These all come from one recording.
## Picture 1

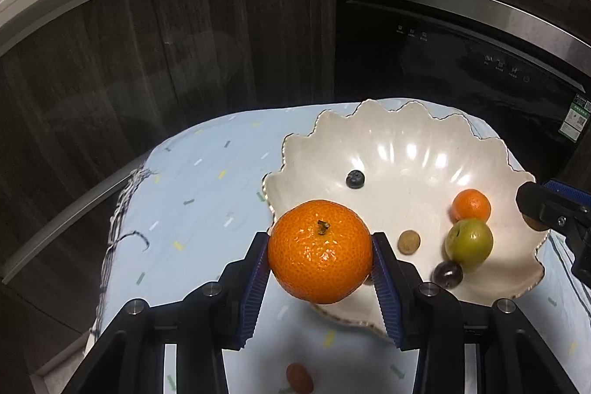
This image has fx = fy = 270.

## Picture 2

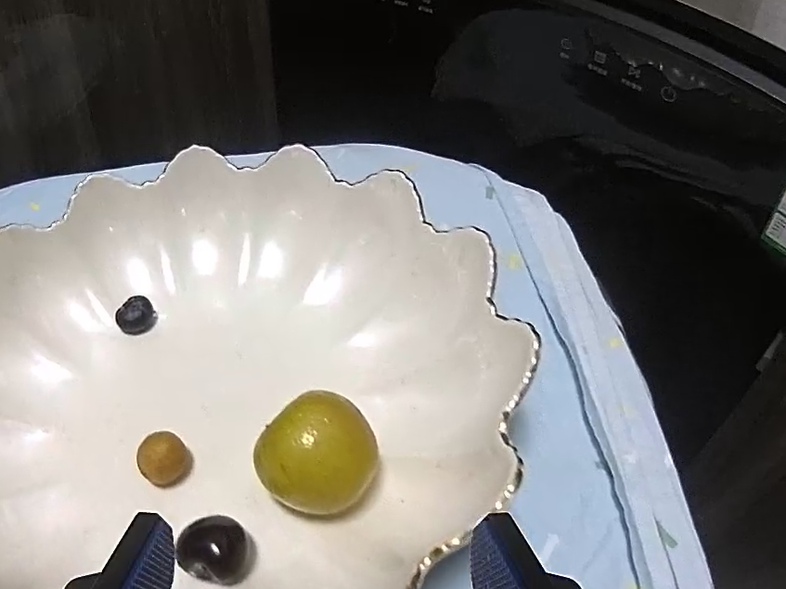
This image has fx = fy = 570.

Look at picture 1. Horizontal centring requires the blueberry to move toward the left.
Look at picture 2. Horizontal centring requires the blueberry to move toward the right.
